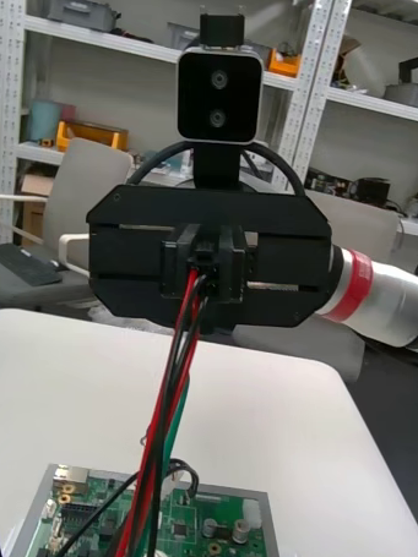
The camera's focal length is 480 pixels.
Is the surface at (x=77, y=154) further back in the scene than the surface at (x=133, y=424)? yes
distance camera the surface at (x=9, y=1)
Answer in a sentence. It's roughly 2.4 meters from the lens.
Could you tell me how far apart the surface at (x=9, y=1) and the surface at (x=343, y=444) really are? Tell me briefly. 2.5 meters or so.
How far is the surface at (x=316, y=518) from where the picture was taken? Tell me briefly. 0.6 meters.
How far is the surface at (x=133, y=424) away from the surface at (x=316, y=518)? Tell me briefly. About 0.3 meters apart.
